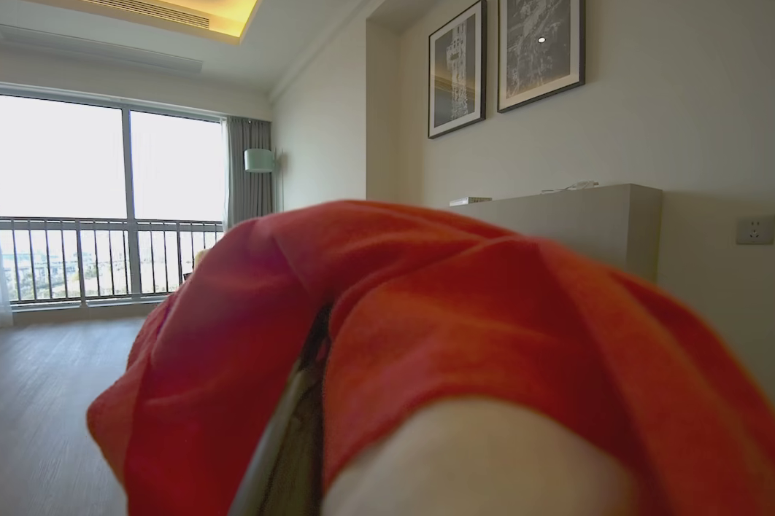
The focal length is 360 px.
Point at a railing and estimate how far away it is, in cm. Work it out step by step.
Location: (76, 259)
Edges: (109, 299), (110, 220)
Apparent span = sqrt((110 - 109)^2 + (299 - 220)^2) = 79 px
Real span: about 72.2 cm
Depth = focal length * real span / apparent span = 360 * 72.2 / 79 = 329.0 cm
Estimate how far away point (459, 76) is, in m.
1.84
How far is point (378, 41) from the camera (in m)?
2.20
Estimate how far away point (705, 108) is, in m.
1.05
